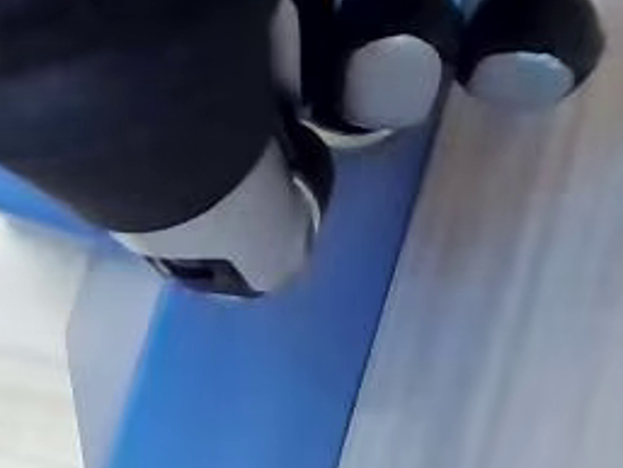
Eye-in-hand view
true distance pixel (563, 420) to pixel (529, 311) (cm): 1.8
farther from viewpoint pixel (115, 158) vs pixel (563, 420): pixel (563, 420)
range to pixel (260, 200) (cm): 8.3
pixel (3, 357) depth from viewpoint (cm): 35.9
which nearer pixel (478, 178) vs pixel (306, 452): pixel (478, 178)
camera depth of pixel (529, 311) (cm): 11.5
